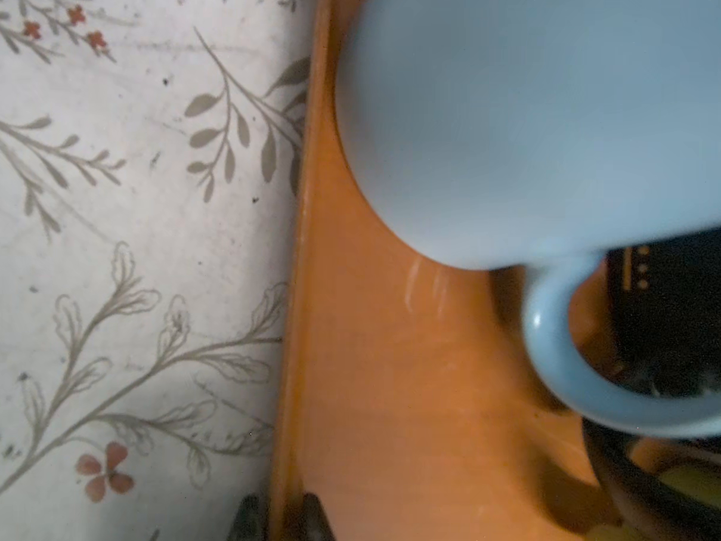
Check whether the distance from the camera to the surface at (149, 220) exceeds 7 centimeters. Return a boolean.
True

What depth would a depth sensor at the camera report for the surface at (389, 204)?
Depth: 10.5 centimeters.

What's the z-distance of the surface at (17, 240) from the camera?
Somewhere near 7.5 centimeters.

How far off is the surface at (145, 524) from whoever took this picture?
8.2 centimeters from the camera.

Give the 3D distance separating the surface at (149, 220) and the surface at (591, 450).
My estimate is 12.0 centimeters.

